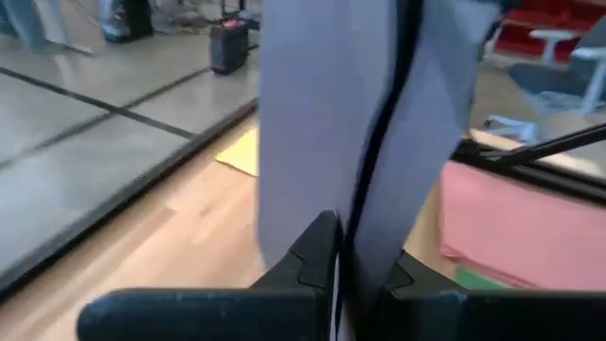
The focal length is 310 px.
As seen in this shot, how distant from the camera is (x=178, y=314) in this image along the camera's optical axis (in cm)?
3.4

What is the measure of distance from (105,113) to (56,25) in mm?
1624

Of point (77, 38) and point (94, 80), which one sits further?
point (77, 38)

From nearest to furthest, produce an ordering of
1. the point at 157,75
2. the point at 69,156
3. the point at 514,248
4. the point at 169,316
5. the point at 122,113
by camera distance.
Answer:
1. the point at 169,316
2. the point at 514,248
3. the point at 69,156
4. the point at 122,113
5. the point at 157,75

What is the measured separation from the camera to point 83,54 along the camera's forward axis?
2.967 metres

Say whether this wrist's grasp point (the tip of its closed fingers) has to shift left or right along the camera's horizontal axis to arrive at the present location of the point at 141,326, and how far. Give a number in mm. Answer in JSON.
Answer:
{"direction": "left", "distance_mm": 29}

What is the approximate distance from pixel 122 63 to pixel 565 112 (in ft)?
11.933

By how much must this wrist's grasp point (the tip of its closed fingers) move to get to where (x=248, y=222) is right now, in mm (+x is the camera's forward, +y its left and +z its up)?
(310, 88, -47)

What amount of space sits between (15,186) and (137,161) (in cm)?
56.4

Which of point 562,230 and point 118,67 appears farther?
point 118,67

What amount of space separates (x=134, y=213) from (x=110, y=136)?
1.911 metres

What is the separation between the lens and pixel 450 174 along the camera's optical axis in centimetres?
56.0

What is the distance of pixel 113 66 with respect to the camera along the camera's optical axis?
2.845m

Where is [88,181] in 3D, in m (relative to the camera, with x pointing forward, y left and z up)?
(1.635, 1.168, -0.041)

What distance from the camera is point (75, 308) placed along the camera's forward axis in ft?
0.989

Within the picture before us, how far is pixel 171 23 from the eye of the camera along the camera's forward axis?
3916mm

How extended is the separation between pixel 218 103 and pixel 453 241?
2387mm

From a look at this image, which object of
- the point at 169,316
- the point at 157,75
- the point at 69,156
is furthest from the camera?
the point at 157,75

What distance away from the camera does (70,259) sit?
13.44 inches

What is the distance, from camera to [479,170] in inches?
22.96

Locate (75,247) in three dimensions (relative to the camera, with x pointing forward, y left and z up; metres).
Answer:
(0.349, 0.265, -0.085)

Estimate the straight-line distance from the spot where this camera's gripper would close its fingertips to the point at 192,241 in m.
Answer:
0.318

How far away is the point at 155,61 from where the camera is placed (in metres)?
3.069

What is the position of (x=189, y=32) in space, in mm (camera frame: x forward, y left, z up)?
(3822, 1452, 1769)

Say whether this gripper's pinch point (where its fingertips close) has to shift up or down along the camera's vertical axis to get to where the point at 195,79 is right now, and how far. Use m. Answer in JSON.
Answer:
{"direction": "up", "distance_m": 0.904}

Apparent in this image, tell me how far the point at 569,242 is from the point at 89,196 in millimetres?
1854

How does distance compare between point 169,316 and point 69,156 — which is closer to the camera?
point 169,316
